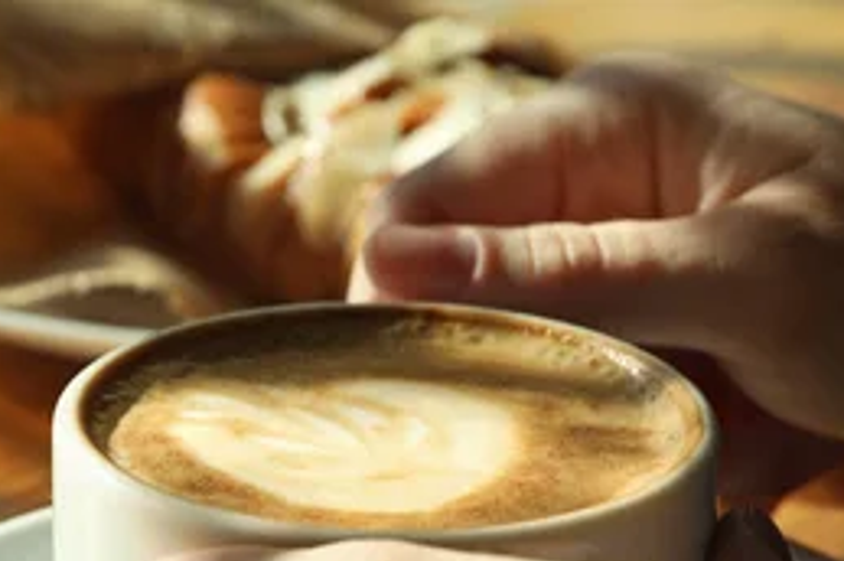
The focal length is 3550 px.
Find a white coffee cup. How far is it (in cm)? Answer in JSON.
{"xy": [171, 526], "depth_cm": 44.0}
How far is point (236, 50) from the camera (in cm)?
74.4
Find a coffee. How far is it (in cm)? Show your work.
Pixel: (399, 422)
Opposite edges: (92, 415), (698, 422)
Span in pixels = sqrt((698 - 92)^2 + (422 - 415)^2) = 606 px
True span: about 8.3 cm
Depth = focal length * true span / span in pixels = 3550 * 8.3 / 606 = 48.6 cm
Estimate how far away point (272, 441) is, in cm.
47.5
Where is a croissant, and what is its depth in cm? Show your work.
Pixel: (320, 151)
Opposite edges: (164, 236), (536, 47)
Span in pixels = sqrt((536 - 164)^2 + (236 - 47)^2) = 417 px
True span: about 8.2 cm
Depth = focal length * true span / span in pixels = 3550 * 8.2 / 417 = 69.8 cm
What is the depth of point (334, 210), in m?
0.678
